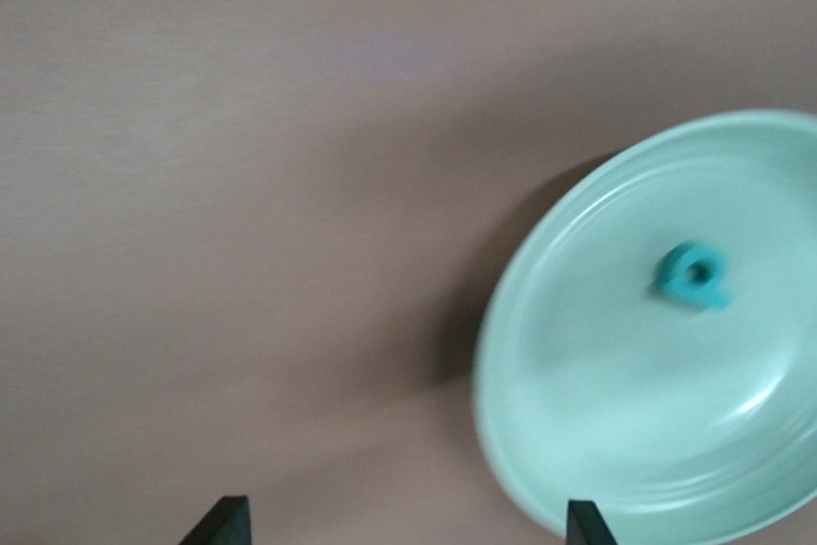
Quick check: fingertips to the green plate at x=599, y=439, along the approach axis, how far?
Looks like 89 mm.

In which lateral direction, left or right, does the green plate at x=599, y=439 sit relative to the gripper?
I'm going with right.

